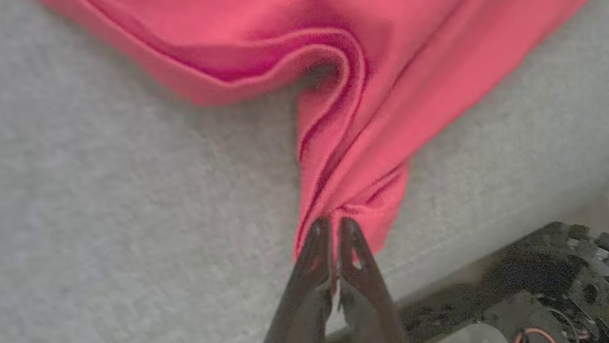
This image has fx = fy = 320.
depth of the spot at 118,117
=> About 4.1 in from the camera.
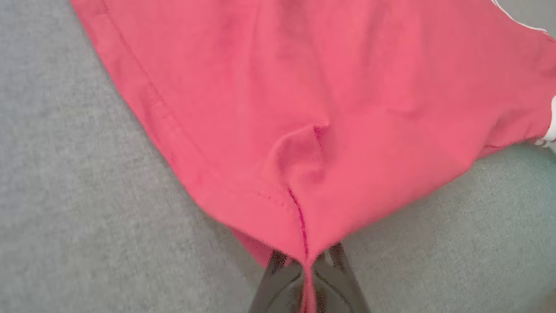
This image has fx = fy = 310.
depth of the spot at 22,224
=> About 5.1 in from the camera.
